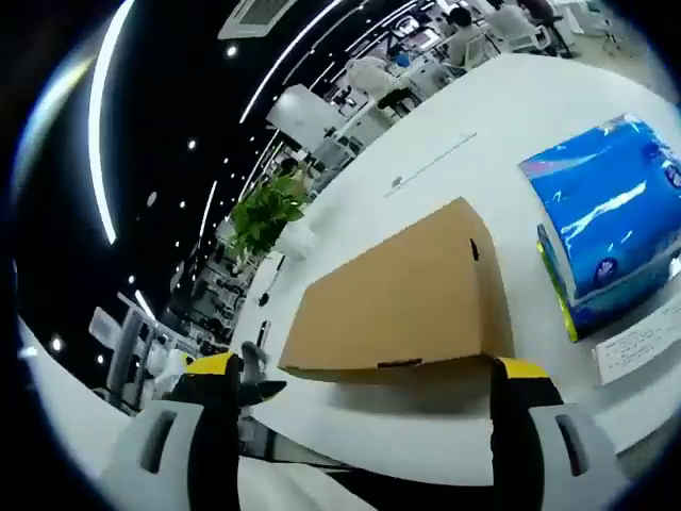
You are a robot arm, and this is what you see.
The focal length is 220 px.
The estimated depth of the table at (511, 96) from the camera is 34.0 centimetres.
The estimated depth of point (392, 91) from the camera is 192.1 centimetres.
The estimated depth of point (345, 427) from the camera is 27.1 centimetres.
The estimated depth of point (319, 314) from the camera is 29.7 centimetres.
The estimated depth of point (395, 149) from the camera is 71.6 centimetres.
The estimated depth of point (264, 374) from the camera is 60.5 centimetres.
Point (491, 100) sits 39.8 centimetres from the camera.
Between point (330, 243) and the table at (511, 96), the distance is 68.6 centimetres.
